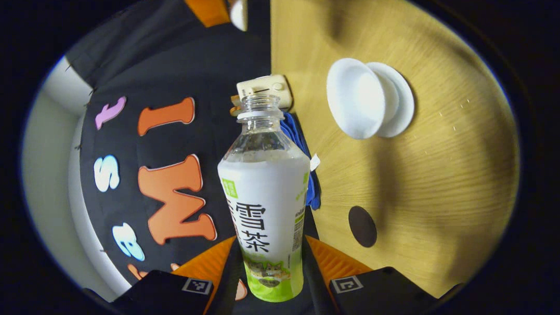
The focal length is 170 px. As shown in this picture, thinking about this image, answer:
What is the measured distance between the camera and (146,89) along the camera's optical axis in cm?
51.6

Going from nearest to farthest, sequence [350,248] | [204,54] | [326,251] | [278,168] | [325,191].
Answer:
[278,168] < [326,251] < [350,248] < [325,191] < [204,54]

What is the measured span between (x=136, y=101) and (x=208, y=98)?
0.405m

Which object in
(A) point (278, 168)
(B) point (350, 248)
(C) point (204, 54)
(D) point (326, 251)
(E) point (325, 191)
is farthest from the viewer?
(C) point (204, 54)

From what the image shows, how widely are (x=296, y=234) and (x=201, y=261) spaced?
70mm

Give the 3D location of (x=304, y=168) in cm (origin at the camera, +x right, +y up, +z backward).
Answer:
(1.3, -0.6, -8.9)

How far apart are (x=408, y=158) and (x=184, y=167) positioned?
0.623 metres

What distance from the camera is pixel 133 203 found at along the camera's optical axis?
0.482 m

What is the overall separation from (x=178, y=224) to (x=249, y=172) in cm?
60.1

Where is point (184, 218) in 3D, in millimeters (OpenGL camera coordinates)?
(-340, -246, -488)

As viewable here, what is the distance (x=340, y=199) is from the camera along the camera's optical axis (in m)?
0.314

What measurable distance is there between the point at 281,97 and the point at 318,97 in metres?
0.153

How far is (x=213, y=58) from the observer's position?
51.8cm

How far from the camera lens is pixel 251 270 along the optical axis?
4.00 inches

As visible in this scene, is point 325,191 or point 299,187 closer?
point 299,187

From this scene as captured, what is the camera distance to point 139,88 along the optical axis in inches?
19.66

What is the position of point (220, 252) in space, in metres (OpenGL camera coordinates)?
(-0.043, -0.080, -0.099)

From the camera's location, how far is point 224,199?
1.723 feet

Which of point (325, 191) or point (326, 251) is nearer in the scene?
point (326, 251)

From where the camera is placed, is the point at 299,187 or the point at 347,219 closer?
the point at 299,187

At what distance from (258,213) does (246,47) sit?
28.42 inches

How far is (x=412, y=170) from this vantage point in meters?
0.130

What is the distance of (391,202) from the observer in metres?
0.167
